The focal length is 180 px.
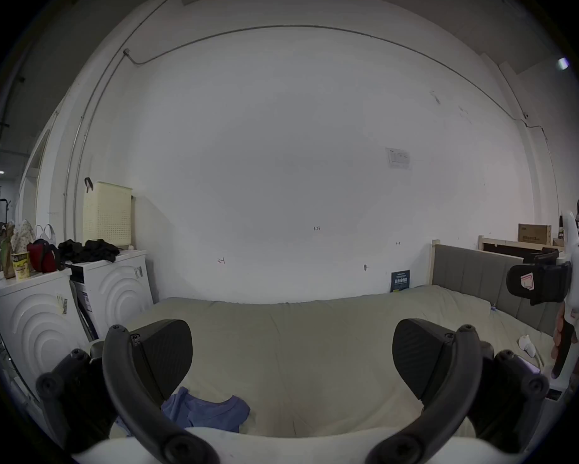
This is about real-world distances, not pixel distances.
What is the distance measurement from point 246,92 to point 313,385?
175.6 cm

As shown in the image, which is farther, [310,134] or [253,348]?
[310,134]

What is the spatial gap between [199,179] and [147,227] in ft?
1.98

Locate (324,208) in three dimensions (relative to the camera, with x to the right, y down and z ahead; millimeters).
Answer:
(227, -153, 1146)

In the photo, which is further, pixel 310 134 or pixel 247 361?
pixel 310 134

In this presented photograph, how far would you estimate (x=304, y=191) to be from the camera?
114.1cm

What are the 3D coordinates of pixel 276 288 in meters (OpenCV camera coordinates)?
(-0.087, 0.375, 1.155)

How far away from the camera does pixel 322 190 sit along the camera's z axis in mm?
1142

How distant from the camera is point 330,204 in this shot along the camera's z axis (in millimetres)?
1146

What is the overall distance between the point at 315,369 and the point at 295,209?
89.7cm

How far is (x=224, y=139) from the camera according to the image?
1122mm

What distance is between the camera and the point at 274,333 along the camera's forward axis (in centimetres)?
73.0

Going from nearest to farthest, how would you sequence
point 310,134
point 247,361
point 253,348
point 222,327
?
point 247,361 → point 253,348 → point 222,327 → point 310,134

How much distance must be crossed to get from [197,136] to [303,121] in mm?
795

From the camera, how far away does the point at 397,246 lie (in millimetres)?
1159

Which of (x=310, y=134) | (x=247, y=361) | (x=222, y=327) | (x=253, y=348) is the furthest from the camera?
(x=310, y=134)

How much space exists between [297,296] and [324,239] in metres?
0.42

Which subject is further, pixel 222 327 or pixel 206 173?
pixel 206 173

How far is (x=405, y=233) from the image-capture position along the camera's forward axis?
1.16 meters

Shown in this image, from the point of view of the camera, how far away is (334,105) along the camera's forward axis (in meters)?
1.12

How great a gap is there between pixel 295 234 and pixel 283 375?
32.37 inches

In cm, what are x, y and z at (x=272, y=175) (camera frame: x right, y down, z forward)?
(-11.0, -37.1, 113.6)

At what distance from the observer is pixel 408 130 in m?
1.12
